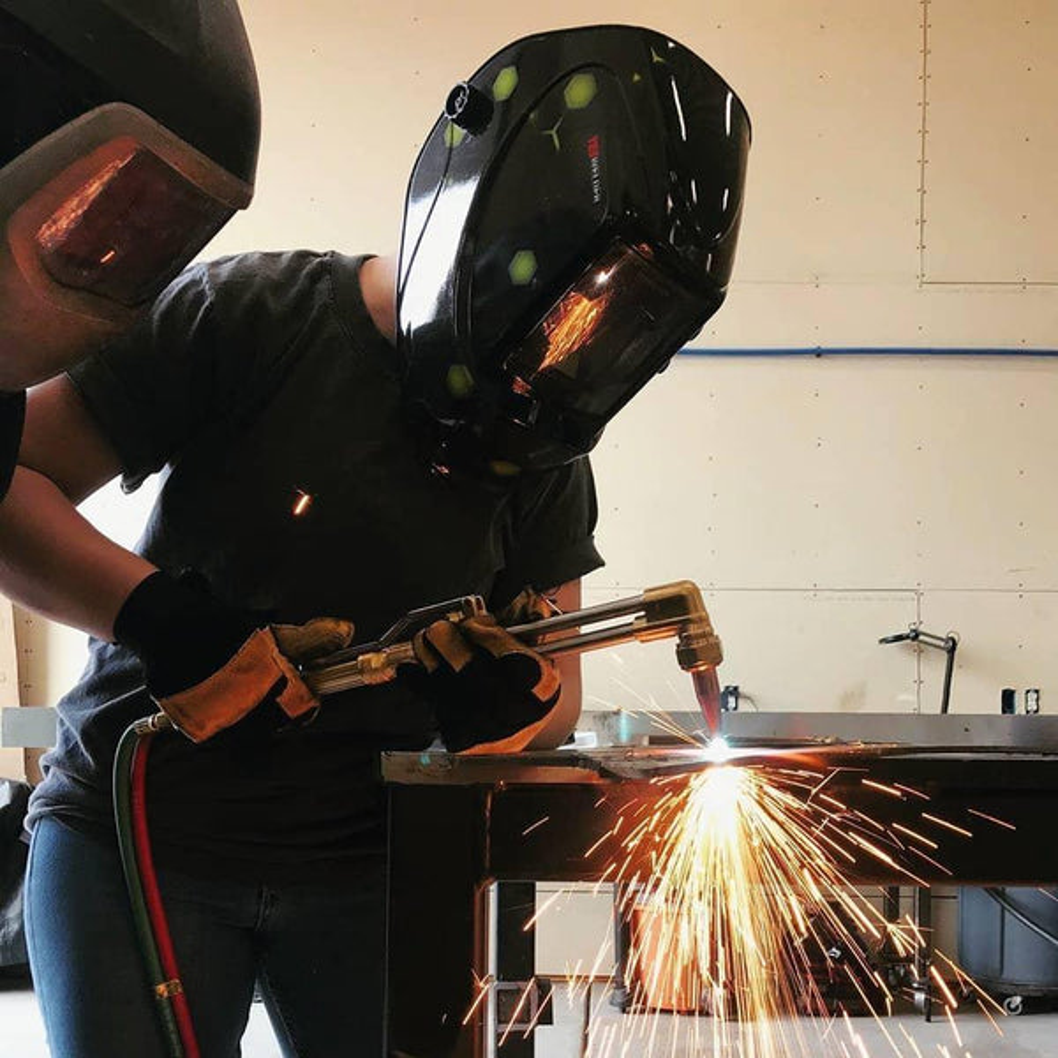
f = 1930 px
1. How far back from the lens is the leather welding glove located at column 219, row 655?
Options: 2.2 m | 6.6 m | 3.8 m | 1.3 m
1.3 m
2. Give the depth of the point at column 639, row 69 relative to the camera.
Options: 0.7 m | 1.4 m
1.4 m
3. How distant is the point at column 455, row 450 from the point at column 94, row 681?
Options: 0.6 m | 0.1 m | 1.3 m | 0.3 m
0.3 m
4. Estimate depth: the second welding helmet located at column 563, row 238.
Options: 1.9 m | 1.3 m | 2.8 m | 0.9 m
1.3 m
5. What distance is the cutting torch located at column 552, row 640 from the camera at?
Options: 1.9 m | 1.4 m
1.4 m
6. The welding helmet lens located at column 605, row 335 is how far from the camera?
Options: 4.6 m | 3.1 m | 1.4 m | 2.1 m
1.4 m
